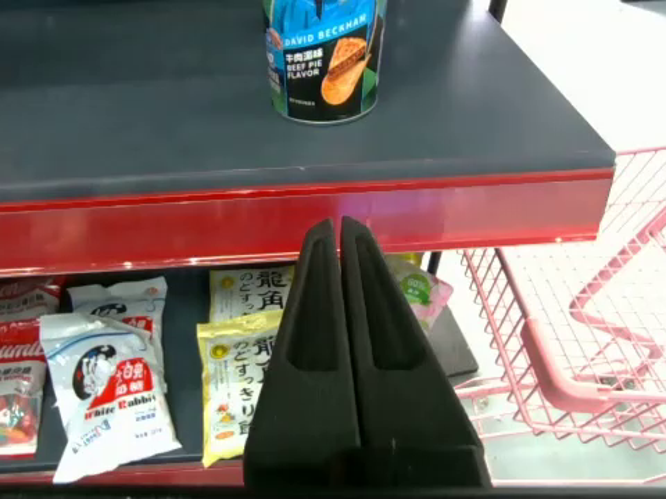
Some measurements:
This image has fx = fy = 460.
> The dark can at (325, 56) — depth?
25.3 cm.
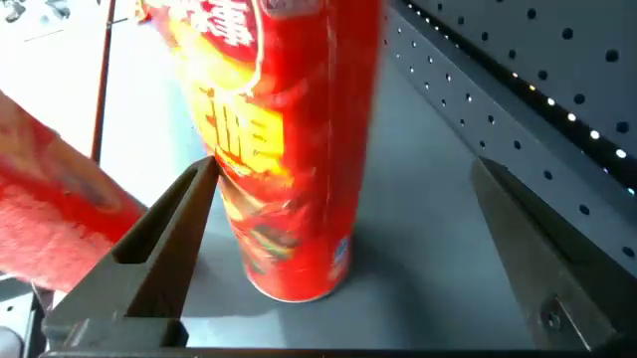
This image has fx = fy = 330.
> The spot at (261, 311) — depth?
20.1 cm.
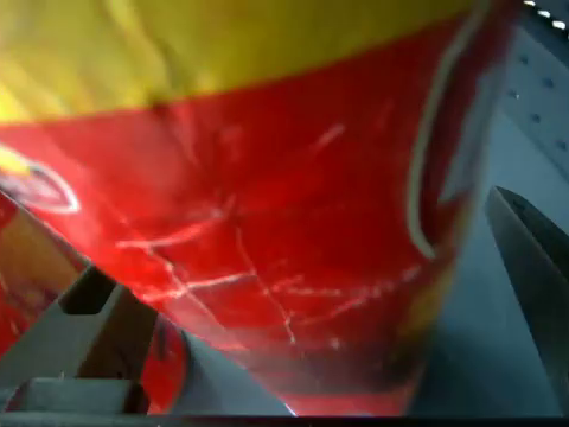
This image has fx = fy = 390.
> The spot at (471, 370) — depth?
16.6 cm.
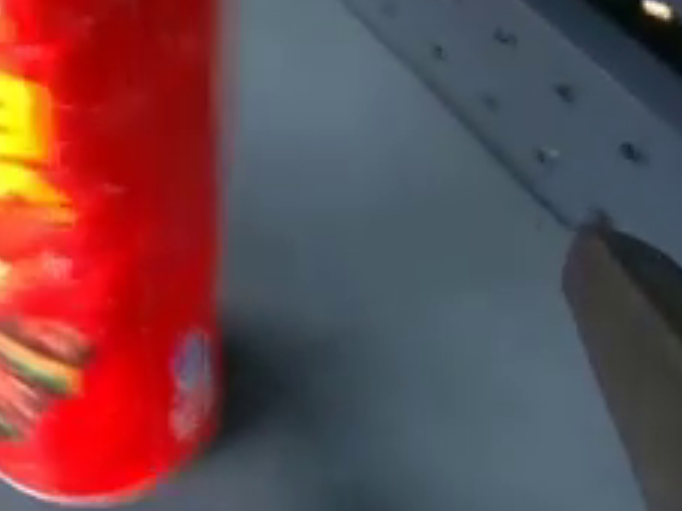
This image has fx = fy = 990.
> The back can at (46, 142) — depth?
14.0 cm.
